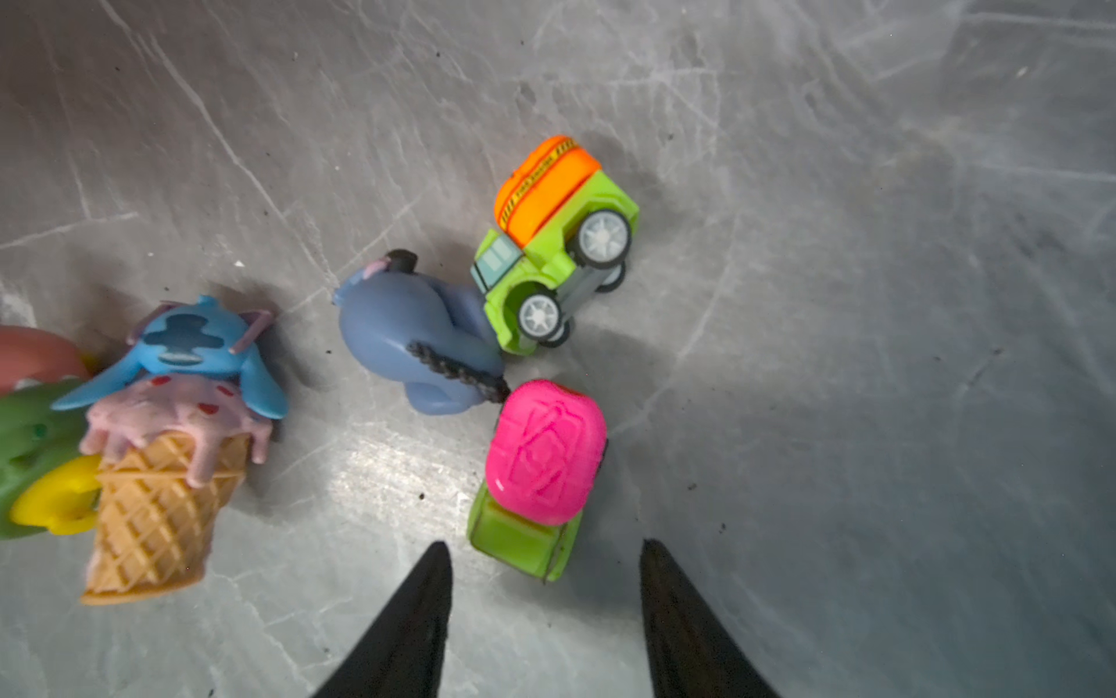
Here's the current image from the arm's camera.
Would you mind estimating how wide the pink car is (inches)? Reply in plain English.
About 1.0 in.

